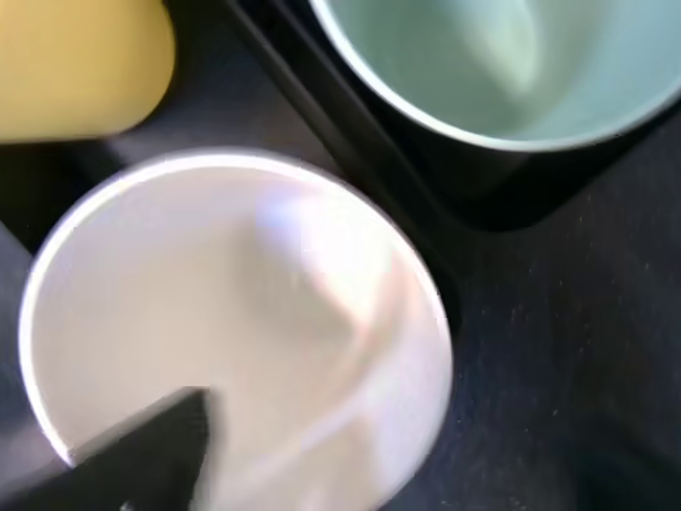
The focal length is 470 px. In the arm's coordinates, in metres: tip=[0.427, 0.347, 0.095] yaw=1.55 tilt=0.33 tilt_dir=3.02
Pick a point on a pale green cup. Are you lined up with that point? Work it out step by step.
Pale green cup: pixel (522, 75)
Where the gripper would land: (385, 318)
Error right in the image ~ 0.043 m
Error up in the image ~ 0.086 m
Image right, in the arm's axes = (cos(yaw), sin(yaw)) = (cos(1.55), sin(1.55)) = (0.021, 1.000)
Image up, in the arm's axes = (-sin(yaw), cos(yaw)) = (-1.000, 0.021)
Move = error right * image right + error up * image up = 0.043 * (0.021, 1.000) + 0.086 * (-1.000, 0.021) = (-0.085, 0.045) m
Target = tip + move = (0.427, 0.347) + (-0.085, 0.045) = (0.342, 0.392) m
Distance to move = sqrt((-0.085)**2 + 0.045**2) = 0.096 m
Lined up (within 0.02 m)? 0.096 >= 0.02, so no
